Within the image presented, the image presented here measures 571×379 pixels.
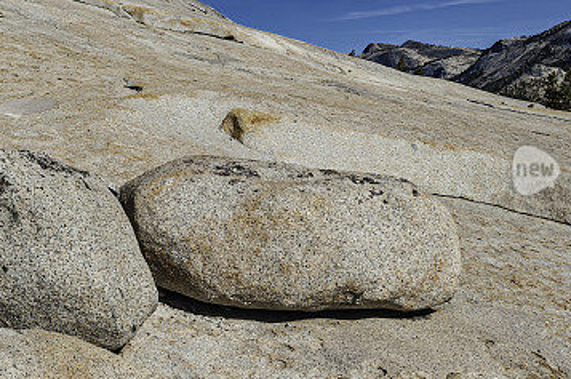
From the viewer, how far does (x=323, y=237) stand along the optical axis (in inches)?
301

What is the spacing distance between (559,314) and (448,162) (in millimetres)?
6816

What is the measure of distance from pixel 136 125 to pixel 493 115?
16713 mm

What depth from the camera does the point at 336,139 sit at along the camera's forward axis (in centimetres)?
1569

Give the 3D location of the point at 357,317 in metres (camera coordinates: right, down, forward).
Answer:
(0.94, 1.73, 8.32)

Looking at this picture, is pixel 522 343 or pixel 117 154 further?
pixel 117 154

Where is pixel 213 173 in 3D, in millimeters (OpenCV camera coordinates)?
(-992, -220, 7961)

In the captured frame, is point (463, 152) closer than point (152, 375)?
No

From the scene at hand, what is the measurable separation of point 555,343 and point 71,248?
625 centimetres

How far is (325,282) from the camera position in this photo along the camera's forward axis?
24.9 ft

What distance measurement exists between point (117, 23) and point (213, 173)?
1000 inches

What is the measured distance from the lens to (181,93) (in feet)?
57.6

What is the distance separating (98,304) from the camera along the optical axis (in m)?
6.11

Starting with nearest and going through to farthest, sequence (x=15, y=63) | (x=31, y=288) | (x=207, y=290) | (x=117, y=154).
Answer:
(x=31, y=288) < (x=207, y=290) < (x=117, y=154) < (x=15, y=63)

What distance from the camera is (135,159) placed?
12.9 meters

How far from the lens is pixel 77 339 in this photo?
19.0ft

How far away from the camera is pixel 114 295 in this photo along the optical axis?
6.21 m

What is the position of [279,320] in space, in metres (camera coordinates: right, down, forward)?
(-0.11, 1.72, 7.94)

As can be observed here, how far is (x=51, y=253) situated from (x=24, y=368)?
145 centimetres

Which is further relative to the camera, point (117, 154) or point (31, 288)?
point (117, 154)

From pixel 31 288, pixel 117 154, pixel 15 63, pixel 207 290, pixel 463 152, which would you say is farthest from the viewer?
pixel 15 63

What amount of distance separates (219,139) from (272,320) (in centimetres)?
802

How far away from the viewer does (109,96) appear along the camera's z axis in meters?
16.8
